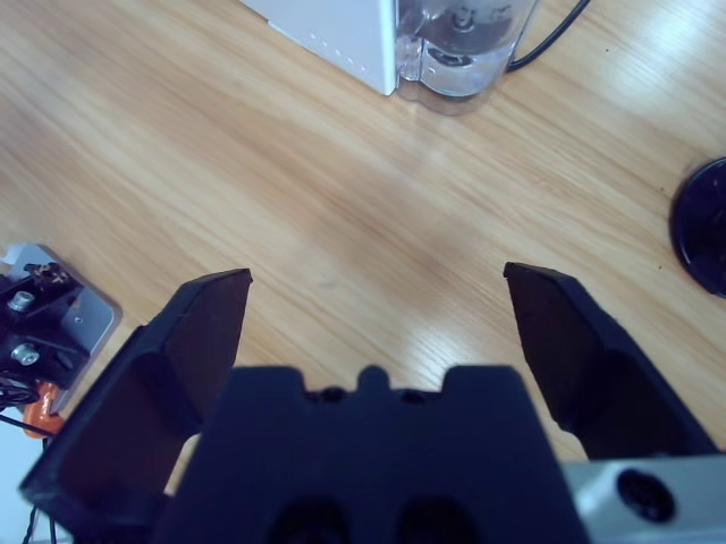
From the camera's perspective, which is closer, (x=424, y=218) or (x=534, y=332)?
(x=534, y=332)

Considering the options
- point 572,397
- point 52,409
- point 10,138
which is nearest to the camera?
point 572,397

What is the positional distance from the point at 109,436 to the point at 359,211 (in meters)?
0.231

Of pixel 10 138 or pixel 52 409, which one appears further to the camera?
pixel 10 138

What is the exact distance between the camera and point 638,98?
0.258 metres

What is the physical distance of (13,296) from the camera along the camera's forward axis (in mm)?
252

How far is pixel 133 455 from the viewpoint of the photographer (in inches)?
2.63

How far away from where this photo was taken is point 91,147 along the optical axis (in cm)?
29.3

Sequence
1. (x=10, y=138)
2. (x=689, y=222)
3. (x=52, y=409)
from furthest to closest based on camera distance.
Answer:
(x=10, y=138), (x=52, y=409), (x=689, y=222)

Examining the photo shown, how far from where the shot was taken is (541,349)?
0.097 meters

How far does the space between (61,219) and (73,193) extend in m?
0.025

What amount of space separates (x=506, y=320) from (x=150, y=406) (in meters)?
0.238

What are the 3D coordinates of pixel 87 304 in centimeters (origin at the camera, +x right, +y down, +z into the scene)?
(-23.7, 1.3, 27.8)

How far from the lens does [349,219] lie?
0.889 ft

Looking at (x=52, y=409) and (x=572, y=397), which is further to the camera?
(x=52, y=409)

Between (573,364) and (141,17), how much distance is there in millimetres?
427

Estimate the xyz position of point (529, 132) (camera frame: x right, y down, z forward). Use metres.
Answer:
(0.123, -0.123, 0.263)

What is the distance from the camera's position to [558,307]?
0.295ft

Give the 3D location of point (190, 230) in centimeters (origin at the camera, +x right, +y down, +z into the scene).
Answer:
(-15.2, -4.8, 28.1)

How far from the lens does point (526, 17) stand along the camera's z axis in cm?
19.7

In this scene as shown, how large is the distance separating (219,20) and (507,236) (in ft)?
1.009

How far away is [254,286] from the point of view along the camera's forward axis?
27.4 cm

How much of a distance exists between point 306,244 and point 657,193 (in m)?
0.274
